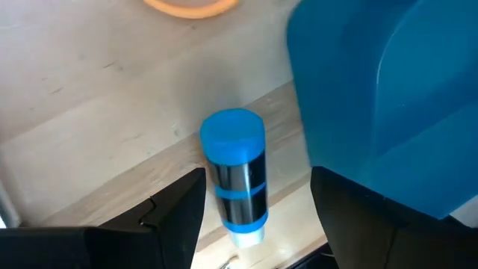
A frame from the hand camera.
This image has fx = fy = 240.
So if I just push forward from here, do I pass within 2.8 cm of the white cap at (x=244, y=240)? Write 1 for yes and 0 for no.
0

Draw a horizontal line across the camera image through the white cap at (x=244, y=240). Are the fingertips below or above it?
above

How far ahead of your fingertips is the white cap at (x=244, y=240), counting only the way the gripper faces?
2.5 cm

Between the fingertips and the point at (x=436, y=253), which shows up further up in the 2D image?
the fingertips

